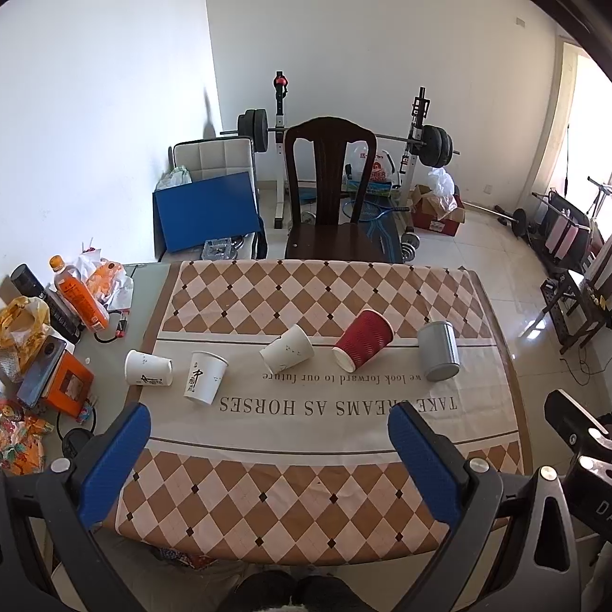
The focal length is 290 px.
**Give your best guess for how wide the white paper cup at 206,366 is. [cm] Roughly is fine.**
Something like 6cm.

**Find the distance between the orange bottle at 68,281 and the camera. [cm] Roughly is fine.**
Roughly 53cm.

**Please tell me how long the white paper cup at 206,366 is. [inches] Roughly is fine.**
Roughly 4in at its longest.

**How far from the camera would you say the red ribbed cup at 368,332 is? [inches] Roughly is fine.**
Around 21in.

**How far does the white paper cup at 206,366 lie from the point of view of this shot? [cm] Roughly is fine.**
Roughly 53cm from the viewpoint.

